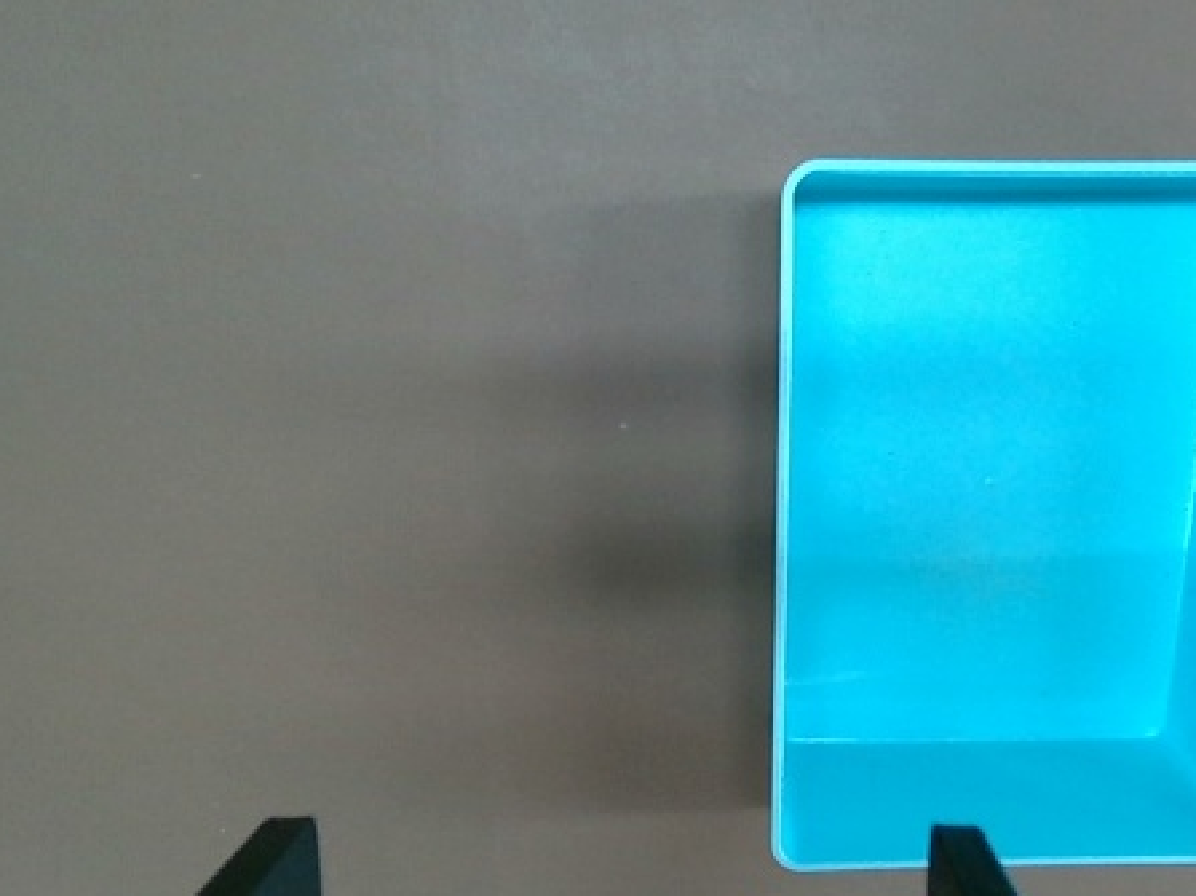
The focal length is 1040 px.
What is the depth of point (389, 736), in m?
0.574
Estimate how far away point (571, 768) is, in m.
0.582
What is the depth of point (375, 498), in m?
0.538
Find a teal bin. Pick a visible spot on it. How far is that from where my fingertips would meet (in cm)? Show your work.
Where the fingertips would meet: at (633, 851), depth ~ 16.4 cm
Teal bin: at (1066, 378), depth ~ 52.8 cm
Ahead = object depth - fingertip depth = 52.8 - 16.4 = 36.4 cm
Right of the fingertips ~ 19.7 cm
Down from the fingertips ~ -10.9 cm
Distance = sqrt(ahead**2 + right**2 + down**2) = sqrt(36.4**2 + 19.7**2 + (-10.9)**2) = 42.8 cm
